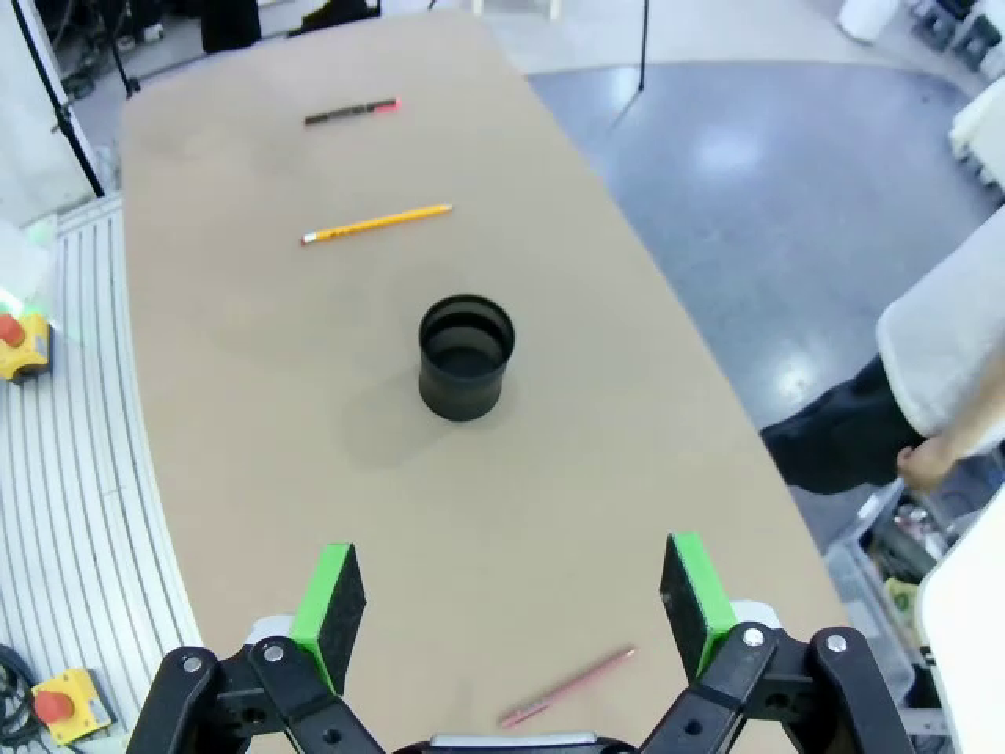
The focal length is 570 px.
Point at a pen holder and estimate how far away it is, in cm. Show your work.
Pixel: (465, 333)
Endpoints: (467, 294), (467, 420)
Span in pixels = 420 - 294 = 126 px
Actual span: about 11.9 cm
Distance = focal length * actual span / span in pixels = 570 * 11.9 / 126 = 53.8 cm
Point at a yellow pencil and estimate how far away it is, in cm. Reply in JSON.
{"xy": [420, 212], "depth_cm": 64.4}
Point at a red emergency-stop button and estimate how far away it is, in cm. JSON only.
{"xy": [60, 706], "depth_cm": 40.9}
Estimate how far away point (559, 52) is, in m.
2.334
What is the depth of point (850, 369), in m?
1.814
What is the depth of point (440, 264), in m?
0.622
